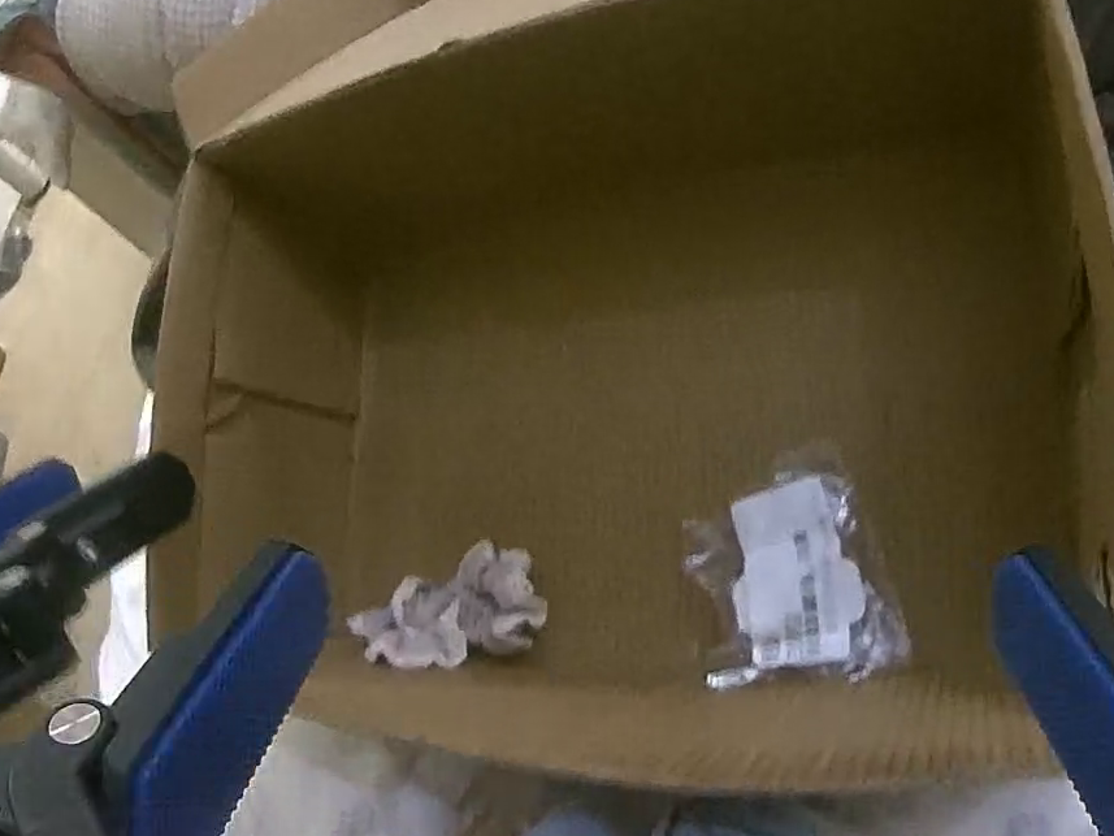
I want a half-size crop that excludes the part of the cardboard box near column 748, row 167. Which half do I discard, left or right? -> Right.
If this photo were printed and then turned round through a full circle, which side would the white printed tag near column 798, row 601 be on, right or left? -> Right.
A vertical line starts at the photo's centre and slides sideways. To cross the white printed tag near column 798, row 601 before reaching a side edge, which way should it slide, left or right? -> Right.
